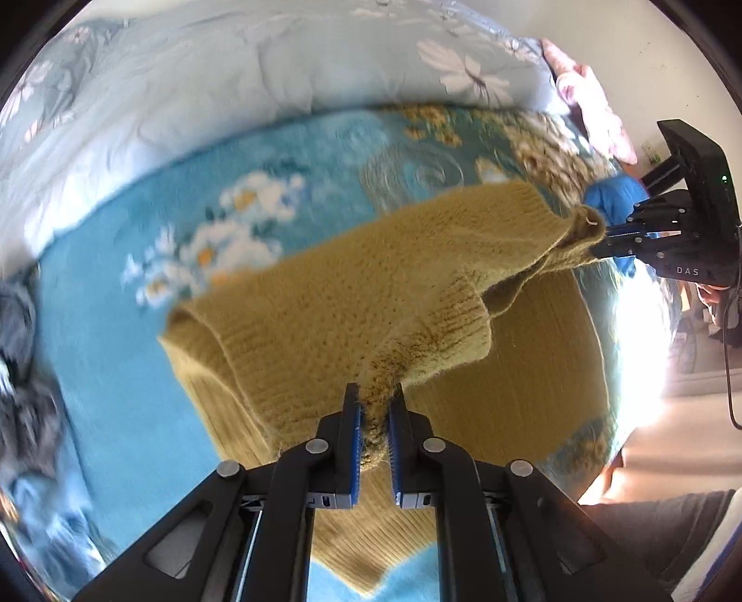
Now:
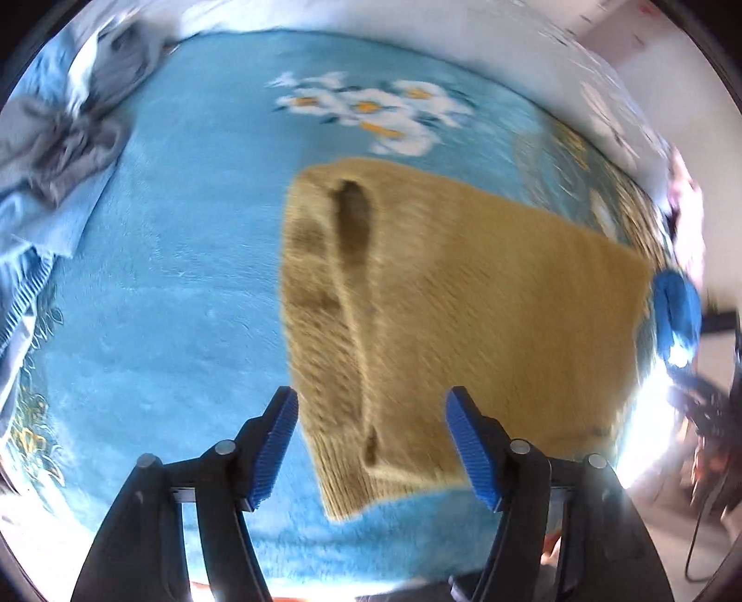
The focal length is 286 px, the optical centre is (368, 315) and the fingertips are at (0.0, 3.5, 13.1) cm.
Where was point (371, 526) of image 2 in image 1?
[401, 580]
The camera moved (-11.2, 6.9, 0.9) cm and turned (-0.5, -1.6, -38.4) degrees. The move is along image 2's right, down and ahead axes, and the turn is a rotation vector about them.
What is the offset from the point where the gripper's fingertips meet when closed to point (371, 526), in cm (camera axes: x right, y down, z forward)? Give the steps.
In image 1: (401, 580)
Lens distortion: too large to triangulate
Depth: about 14.0 cm
Right of the camera: about 0.2 cm
Down from the camera: about 13.0 cm
From the fingertips = (right, down, depth) - fingertips = (0.2, 13.0, 14.0) - (0.0, 3.5, 13.1) = (0.2, 9.5, 0.9) cm
Between the fingers? no
